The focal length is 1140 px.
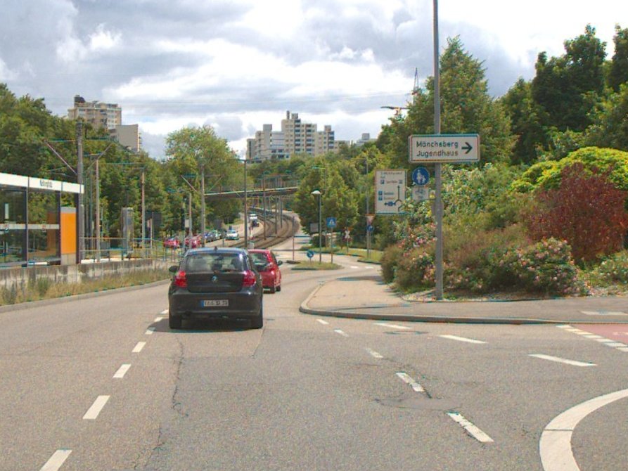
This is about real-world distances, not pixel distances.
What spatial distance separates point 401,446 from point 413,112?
150 feet

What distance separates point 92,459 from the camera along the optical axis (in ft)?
27.0

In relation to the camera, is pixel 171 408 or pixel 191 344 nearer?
pixel 171 408

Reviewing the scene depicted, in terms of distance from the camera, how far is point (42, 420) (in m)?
9.96

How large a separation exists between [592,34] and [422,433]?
56394mm

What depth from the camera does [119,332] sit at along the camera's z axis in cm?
1930

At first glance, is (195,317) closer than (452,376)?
No

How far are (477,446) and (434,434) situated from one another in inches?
25.2

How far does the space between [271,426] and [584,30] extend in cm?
5670

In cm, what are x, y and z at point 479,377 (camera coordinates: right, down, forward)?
(192, 158, 1330)

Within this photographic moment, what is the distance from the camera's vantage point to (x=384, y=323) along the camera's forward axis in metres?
22.0

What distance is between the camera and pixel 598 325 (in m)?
20.3

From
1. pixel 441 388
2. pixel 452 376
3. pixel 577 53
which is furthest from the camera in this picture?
pixel 577 53

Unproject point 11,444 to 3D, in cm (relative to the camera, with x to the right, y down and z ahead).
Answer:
(-234, 155, 870)

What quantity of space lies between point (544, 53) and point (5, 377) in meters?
53.6

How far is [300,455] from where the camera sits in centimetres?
854

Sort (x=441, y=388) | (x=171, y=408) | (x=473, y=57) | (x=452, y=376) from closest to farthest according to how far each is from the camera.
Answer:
(x=171, y=408) < (x=441, y=388) < (x=452, y=376) < (x=473, y=57)

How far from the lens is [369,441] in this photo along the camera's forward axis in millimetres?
9175

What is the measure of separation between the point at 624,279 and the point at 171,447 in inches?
776

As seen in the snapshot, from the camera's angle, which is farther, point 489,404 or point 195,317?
point 195,317

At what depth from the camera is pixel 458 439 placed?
30.5 feet

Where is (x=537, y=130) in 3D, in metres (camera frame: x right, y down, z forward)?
(11.93, -5.35, 61.48)

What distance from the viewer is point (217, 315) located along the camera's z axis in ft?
63.5
